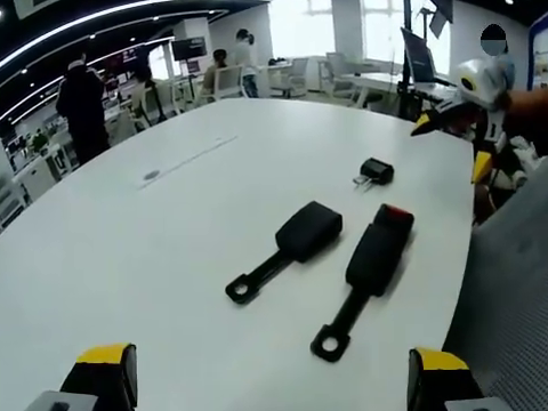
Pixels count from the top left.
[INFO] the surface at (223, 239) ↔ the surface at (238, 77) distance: 118.7 inches
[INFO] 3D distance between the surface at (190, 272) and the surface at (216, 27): 253.6 inches
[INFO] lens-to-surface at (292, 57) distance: 167.9 inches
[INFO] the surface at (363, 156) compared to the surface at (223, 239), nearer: the surface at (223, 239)
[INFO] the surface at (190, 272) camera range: 10.6 inches
